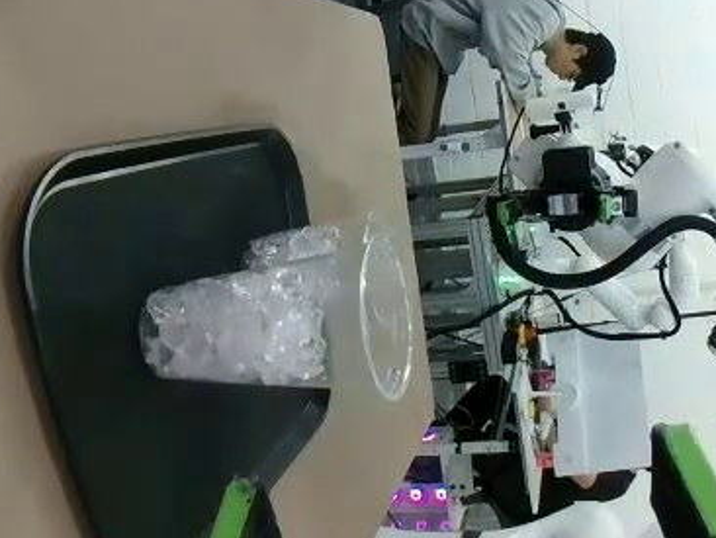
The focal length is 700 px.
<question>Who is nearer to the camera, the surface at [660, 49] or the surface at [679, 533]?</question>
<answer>The surface at [679, 533]</answer>
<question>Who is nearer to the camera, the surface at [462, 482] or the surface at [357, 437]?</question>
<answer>The surface at [357, 437]</answer>
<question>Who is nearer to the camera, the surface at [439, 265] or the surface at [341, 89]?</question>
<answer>The surface at [341, 89]</answer>
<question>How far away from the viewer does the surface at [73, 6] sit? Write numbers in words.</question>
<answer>Thirty-six centimetres</answer>
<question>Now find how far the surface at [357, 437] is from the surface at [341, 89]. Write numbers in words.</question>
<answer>Thirty-nine centimetres</answer>
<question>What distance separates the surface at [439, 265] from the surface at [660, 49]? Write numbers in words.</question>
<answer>One hundred ninety-one centimetres</answer>
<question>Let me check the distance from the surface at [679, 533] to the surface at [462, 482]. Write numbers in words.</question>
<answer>Three hundred one centimetres</answer>
